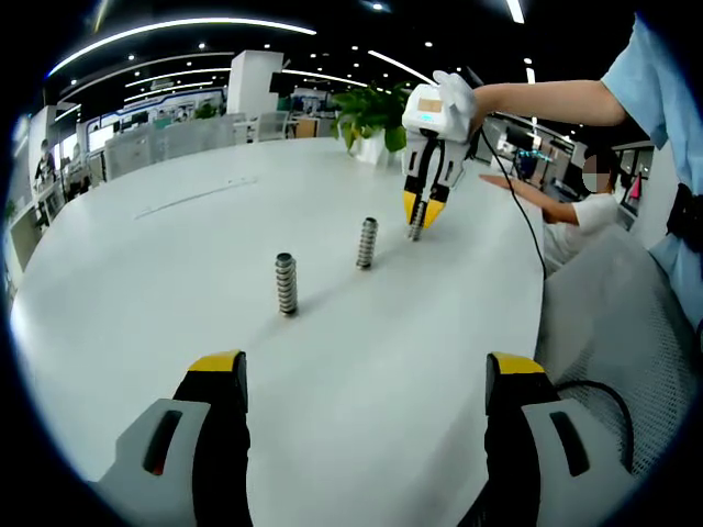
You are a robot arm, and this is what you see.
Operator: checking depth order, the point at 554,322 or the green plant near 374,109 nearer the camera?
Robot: The point at 554,322
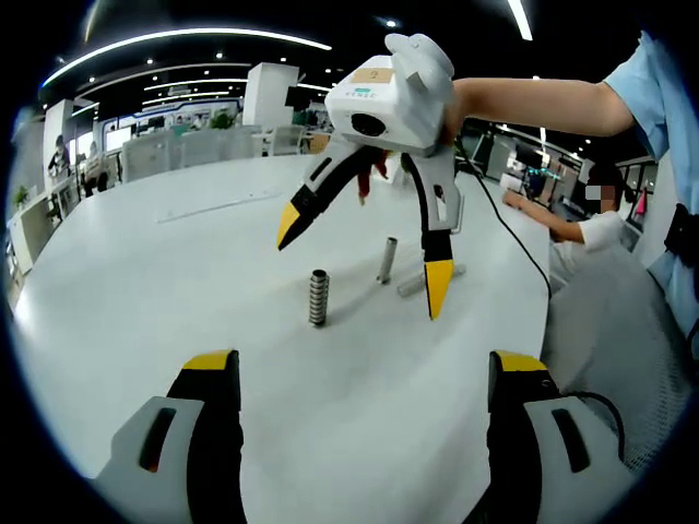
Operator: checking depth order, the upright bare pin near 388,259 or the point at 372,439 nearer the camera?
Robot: The point at 372,439
